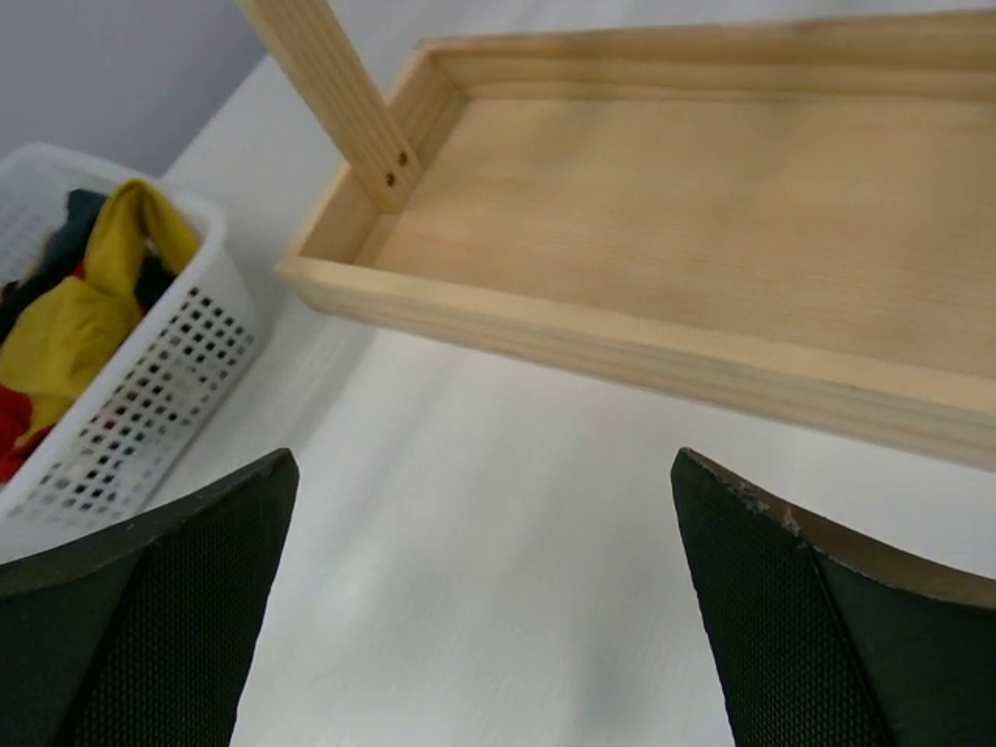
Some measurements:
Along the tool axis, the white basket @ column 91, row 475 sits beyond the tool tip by 11.3 cm.
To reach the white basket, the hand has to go left.
